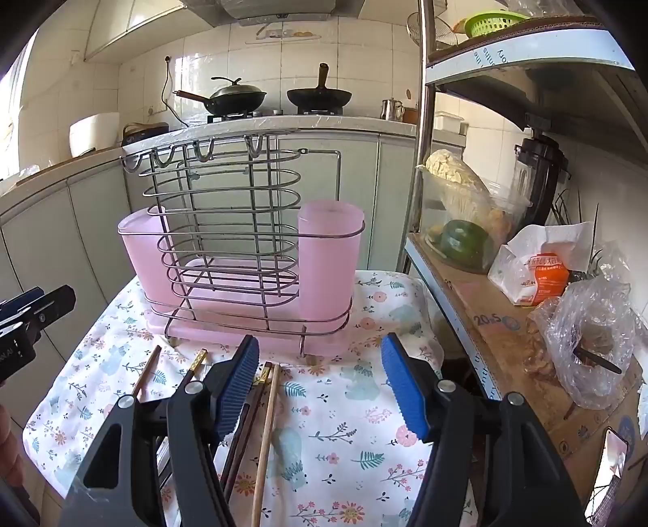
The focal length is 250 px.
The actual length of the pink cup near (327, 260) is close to 11.8 cm.
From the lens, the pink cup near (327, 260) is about 21.6 cm away.
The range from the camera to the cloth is 17.6 cm.
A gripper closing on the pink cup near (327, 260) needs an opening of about 5.3 cm.
